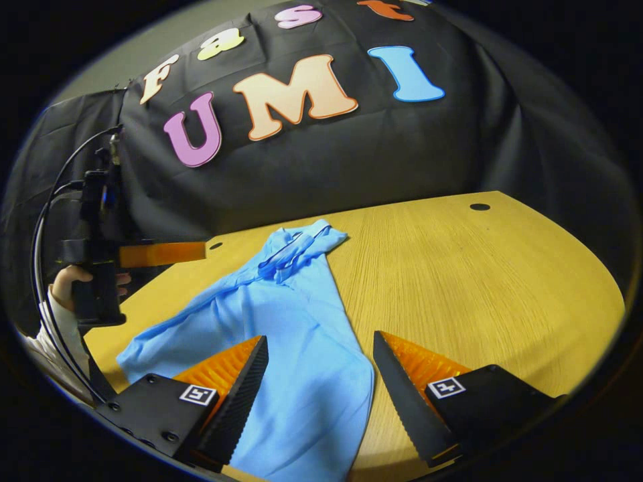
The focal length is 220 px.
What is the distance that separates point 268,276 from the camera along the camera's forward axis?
36.7cm

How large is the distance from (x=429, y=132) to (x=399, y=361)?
651 mm

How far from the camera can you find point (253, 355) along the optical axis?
106mm

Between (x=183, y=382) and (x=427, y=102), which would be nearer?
(x=183, y=382)

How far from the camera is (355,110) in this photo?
511mm

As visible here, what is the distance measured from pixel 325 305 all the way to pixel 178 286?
15.71 inches

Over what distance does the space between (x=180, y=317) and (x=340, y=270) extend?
0.976 feet

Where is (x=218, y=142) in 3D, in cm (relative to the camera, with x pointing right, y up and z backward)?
(-35.3, 38.9, -60.1)

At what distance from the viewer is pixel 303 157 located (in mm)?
608

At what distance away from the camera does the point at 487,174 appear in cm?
50.6

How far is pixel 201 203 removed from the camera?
2.402ft

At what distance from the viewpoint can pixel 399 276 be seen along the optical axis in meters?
0.28

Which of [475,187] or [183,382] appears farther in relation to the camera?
[475,187]

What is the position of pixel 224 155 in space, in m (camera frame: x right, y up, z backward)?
(-0.334, 0.338, -0.632)

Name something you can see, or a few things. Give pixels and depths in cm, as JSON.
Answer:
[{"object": "table", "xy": [479, 288], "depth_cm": 20.2}, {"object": "shirt", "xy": [291, 335], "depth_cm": 22.7}]

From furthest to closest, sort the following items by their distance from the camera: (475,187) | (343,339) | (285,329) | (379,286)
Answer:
(475,187)
(379,286)
(285,329)
(343,339)

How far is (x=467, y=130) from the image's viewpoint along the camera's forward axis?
455 millimetres

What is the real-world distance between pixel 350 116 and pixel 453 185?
38.9 cm
